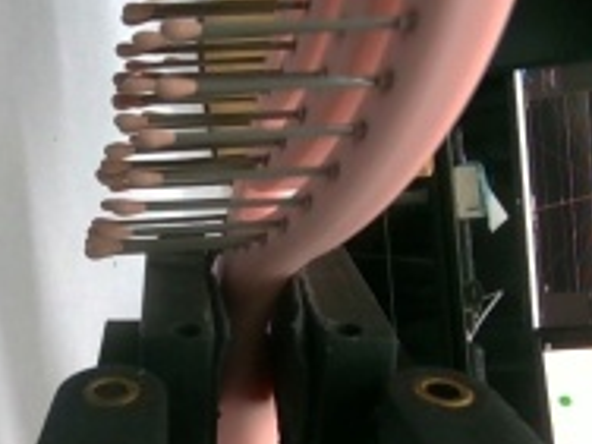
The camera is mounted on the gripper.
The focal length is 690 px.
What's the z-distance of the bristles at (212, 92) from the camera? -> I'd estimate 8.6 centimeters.
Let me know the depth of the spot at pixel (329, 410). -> It's about 7.9 centimeters away.
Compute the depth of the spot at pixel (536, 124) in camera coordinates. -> It's about 164.8 centimeters away.
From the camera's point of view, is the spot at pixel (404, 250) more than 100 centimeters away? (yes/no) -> yes
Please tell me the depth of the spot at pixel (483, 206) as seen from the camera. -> The spot at pixel (483, 206) sits about 136.1 centimeters away.
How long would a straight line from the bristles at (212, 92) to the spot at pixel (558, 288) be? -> The distance is about 170.0 centimeters.
